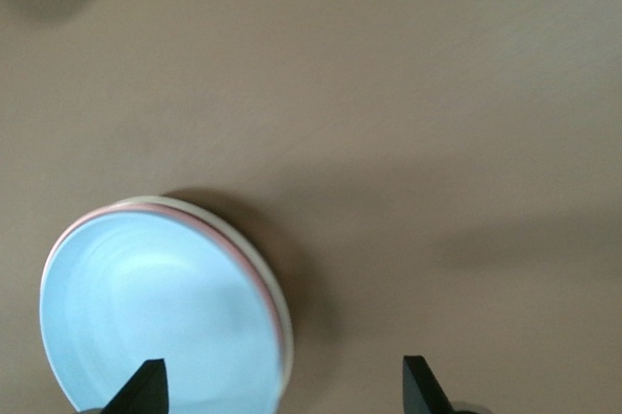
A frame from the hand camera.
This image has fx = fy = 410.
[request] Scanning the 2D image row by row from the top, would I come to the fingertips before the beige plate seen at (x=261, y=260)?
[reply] no
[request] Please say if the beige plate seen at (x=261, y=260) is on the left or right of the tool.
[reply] left
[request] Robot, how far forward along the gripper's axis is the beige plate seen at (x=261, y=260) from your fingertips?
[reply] 4.5 in
